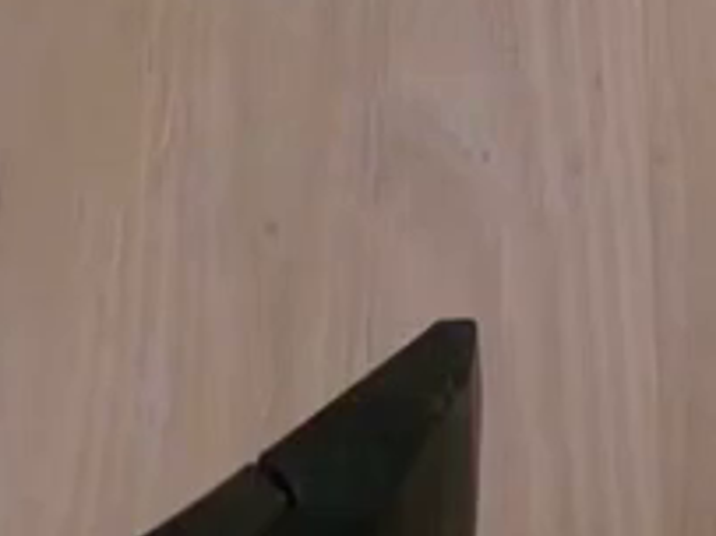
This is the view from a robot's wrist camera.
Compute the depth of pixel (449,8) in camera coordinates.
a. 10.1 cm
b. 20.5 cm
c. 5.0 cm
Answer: b
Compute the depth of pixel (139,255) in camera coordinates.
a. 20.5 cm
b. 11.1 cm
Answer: a
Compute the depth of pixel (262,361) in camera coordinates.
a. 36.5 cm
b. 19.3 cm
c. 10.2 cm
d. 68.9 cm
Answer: b
